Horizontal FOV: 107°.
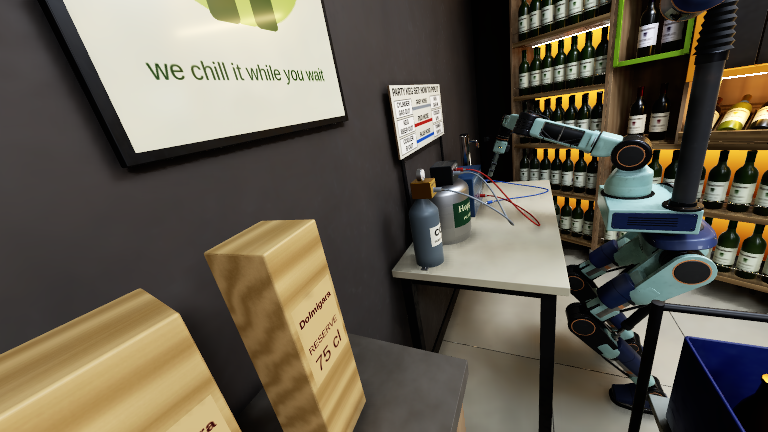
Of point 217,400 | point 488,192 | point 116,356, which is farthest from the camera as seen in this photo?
point 488,192

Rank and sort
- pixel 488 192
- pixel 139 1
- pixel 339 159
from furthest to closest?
1. pixel 488 192
2. pixel 339 159
3. pixel 139 1

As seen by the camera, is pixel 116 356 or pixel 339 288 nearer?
pixel 116 356

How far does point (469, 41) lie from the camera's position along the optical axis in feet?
8.051

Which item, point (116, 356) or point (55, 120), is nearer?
point (116, 356)

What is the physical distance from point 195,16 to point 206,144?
0.189 metres

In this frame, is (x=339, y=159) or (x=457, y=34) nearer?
(x=339, y=159)

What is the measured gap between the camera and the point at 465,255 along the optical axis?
1043 millimetres

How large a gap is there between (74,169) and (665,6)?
4.138 ft

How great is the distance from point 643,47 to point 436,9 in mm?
1118

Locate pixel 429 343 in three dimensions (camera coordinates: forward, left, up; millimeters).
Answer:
(1480, -237, -664)

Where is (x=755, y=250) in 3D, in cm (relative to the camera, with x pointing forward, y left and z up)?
(140.6, -183.7, -17.1)

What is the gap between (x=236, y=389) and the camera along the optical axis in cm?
50.7

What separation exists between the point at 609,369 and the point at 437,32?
192.8 cm

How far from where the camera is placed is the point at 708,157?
1.609 m

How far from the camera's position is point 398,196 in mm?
1130

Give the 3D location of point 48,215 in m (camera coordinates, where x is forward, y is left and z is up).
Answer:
(0.309, 0.364, 0.001)

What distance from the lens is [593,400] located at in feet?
3.992

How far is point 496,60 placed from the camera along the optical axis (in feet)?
8.182

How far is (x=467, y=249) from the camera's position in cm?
108.0

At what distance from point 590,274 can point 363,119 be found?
47.95 inches

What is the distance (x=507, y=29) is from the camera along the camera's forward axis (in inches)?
91.76

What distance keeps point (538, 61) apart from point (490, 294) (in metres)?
1.640
